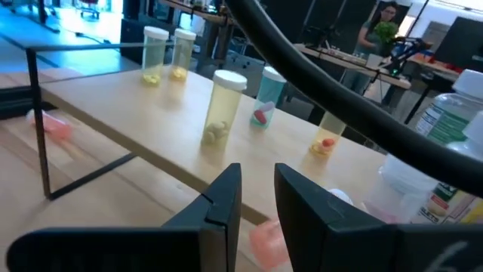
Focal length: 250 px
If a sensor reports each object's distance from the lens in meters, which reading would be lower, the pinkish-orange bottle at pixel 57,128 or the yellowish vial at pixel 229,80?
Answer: The yellowish vial.
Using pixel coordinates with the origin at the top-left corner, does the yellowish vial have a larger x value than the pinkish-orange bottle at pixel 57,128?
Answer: Yes.
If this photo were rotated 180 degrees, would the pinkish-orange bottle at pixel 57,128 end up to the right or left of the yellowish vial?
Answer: Right.
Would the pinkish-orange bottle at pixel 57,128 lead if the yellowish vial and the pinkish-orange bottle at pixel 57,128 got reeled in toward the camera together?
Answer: No.
